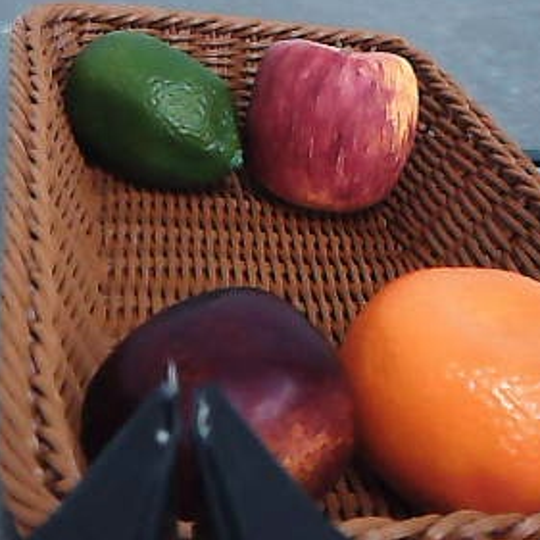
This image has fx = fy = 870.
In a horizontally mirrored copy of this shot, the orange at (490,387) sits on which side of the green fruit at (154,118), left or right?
left
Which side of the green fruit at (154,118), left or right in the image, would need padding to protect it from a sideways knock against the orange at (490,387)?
right
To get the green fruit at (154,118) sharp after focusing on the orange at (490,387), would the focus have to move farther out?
yes
